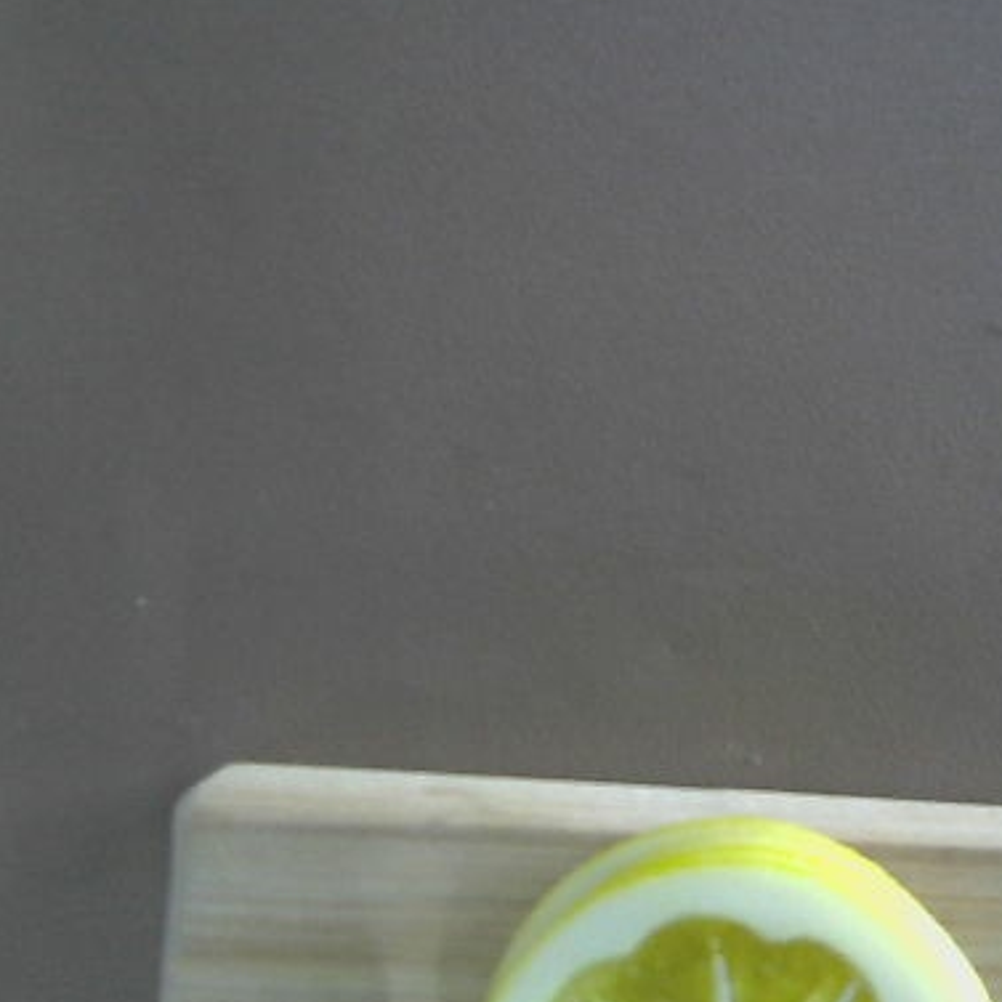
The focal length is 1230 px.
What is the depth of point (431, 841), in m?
0.149
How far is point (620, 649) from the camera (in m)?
0.167
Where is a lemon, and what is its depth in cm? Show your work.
Position in the image: (708, 942)
Edges: (511, 940), (952, 940)
Span in the image = 952 − 511 = 441 px
Actual span ≈ 4.9 cm
Depth = focal length × actual span ÷ span in the image = 1230 × 4.9 ÷ 441 = 13.7 cm
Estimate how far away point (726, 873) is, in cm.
12.9
